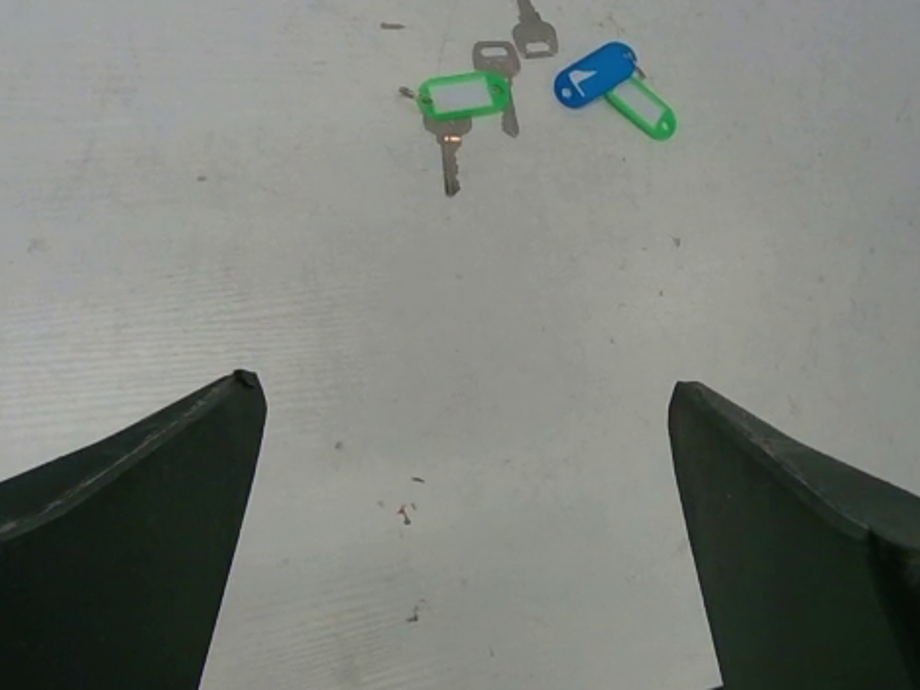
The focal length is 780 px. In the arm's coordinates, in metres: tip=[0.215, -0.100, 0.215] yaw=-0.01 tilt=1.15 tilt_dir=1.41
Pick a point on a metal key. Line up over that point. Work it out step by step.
Metal key: pixel (494, 56)
Going straight down, the gripper lands at: (331, 450)
Gap right in the picture ≈ 0.071 m
Gap up in the picture ≈ 0.204 m
Picture right, in the arm's axes = (cos(yaw), sin(yaw)) = (cos(-0.01), sin(-0.01)) = (1.000, -0.010)
Picture up, in the arm's axes = (-sin(yaw), cos(yaw)) = (0.010, 1.000)
Move = gap right × picture right + gap up × picture up = 0.071 × (1.000, -0.010) + 0.204 × (0.010, 1.000) = (0.073, 0.203) m
Goal = tip + move = (0.215, -0.100) + (0.073, 0.203) = (0.288, 0.103) m
Length of the move = √(0.073² + 0.203²) = 0.216 m
Lined up before moving (within 0.02 m)? 0.216 ≥ 0.02, so no
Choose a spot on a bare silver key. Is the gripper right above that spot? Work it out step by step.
Bare silver key: pixel (445, 130)
Going straight down, the gripper lands at: (331, 450)
Gap right in the picture ≈ 0.046 m
Gap up in the picture ≈ 0.157 m
Picture right, in the arm's axes = (cos(yaw), sin(yaw)) = (cos(-0.01), sin(-0.01)) = (1.000, -0.010)
Picture up, in the arm's axes = (-sin(yaw), cos(yaw)) = (0.010, 1.000)
Move = gap right × picture right + gap up × picture up = 0.046 × (1.000, -0.010) + 0.157 × (0.010, 1.000) = (0.048, 0.157) m
Goal = tip + move = (0.215, -0.100) + (0.048, 0.157) = (0.263, 0.057) m
Length of the move = √(0.048² + 0.157²) = 0.164 m
Lined up (within 0.02 m)? 0.164 ≥ 0.02, so no
